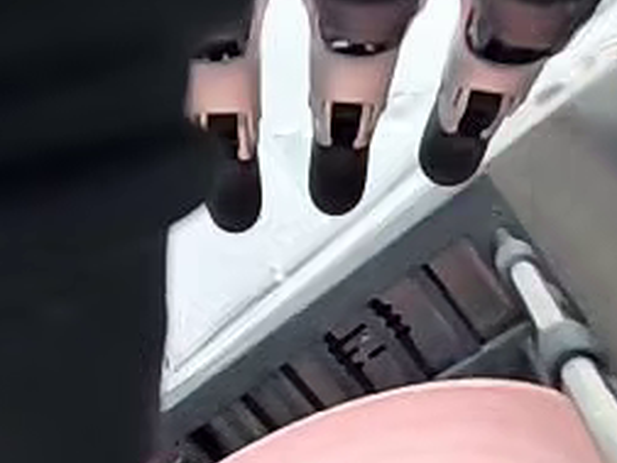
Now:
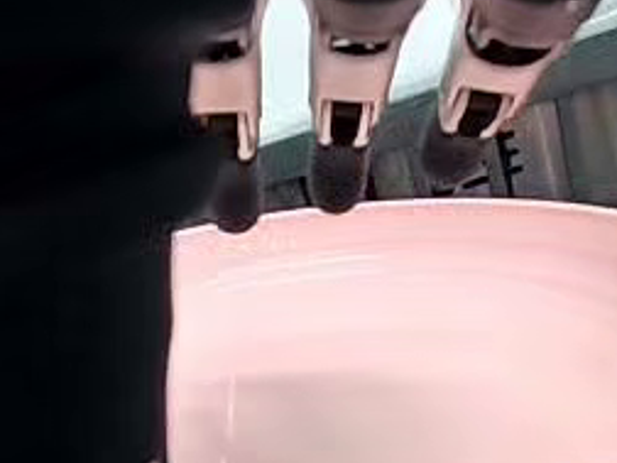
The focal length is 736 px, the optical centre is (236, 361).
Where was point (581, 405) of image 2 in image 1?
out of view
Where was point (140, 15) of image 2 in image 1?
on the gripper
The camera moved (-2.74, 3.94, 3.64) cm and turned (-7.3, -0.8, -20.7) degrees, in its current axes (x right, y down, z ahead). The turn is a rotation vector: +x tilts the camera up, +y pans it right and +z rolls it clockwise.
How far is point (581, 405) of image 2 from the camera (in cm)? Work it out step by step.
Same point in image 1: out of view, so can't triangulate
Depth by eye ~ 17.9 cm
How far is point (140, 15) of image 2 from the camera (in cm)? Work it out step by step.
Same point in image 1: it moves with the camera, so can't triangulate
Depth by eye ~ 4.7 cm
